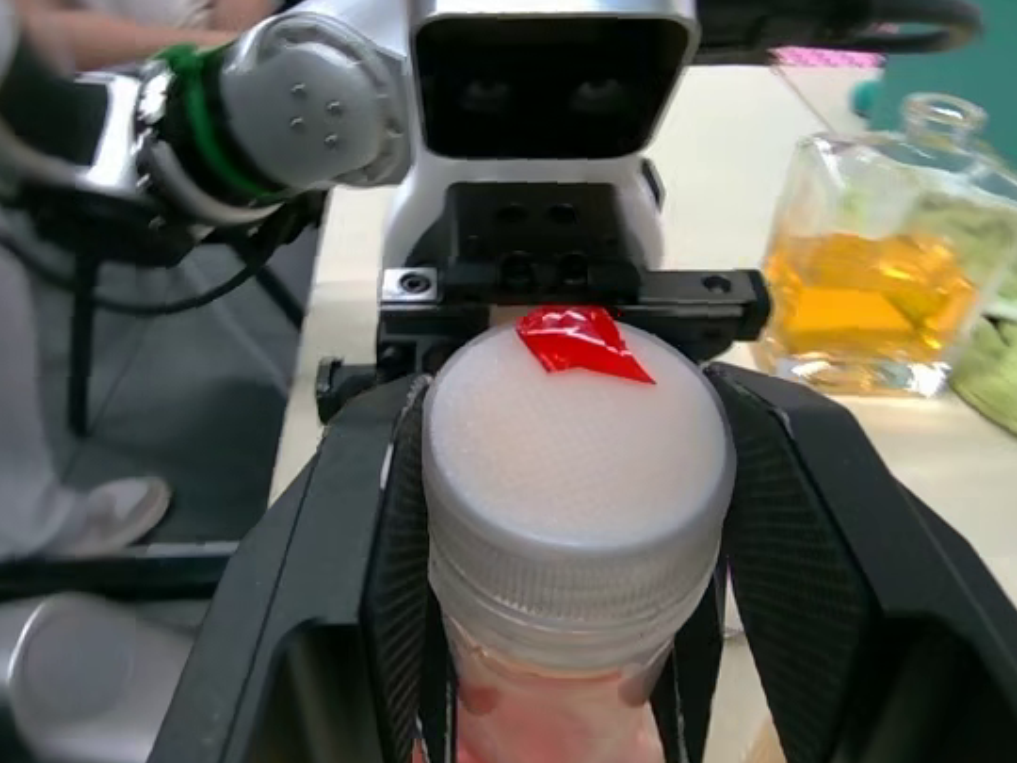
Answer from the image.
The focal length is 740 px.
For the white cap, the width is 1.3 inches.
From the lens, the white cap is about 3.2 inches away.
